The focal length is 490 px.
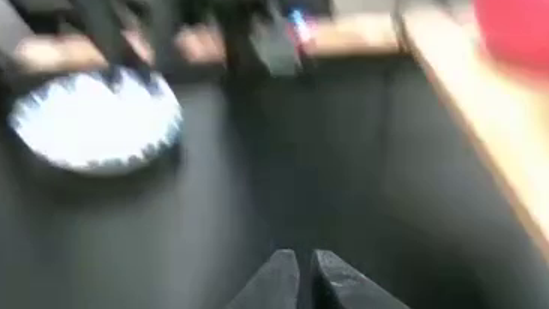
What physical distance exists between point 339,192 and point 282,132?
0.131m

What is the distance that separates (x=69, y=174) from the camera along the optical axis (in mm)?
543

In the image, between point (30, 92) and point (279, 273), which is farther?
point (30, 92)

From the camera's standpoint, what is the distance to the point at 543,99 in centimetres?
35.5

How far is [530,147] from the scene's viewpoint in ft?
1.006

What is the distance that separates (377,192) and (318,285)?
42.4cm

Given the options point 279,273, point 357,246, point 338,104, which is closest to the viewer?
point 279,273

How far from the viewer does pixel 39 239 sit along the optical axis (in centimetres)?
45.8

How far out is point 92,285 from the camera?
0.409 metres

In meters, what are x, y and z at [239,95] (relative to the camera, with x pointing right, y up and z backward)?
(-0.050, 0.081, -0.691)

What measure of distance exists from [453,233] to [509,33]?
0.593 ft

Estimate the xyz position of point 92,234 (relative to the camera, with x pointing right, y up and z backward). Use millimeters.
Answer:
(-176, -78, -462)

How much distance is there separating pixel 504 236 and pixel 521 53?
167 millimetres

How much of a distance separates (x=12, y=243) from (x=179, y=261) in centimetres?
16.6

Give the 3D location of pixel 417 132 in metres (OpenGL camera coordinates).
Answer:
(0.174, 0.025, -0.600)

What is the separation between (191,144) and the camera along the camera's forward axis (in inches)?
23.23

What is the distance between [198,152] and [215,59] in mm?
234

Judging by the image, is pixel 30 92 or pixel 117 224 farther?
pixel 30 92

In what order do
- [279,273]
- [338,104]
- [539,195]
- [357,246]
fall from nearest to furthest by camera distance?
[279,273] < [539,195] < [357,246] < [338,104]

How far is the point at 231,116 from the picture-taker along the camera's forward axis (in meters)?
0.643

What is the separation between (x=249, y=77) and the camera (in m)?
0.734

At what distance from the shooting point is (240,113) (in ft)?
2.132

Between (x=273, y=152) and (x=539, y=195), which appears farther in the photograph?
(x=273, y=152)
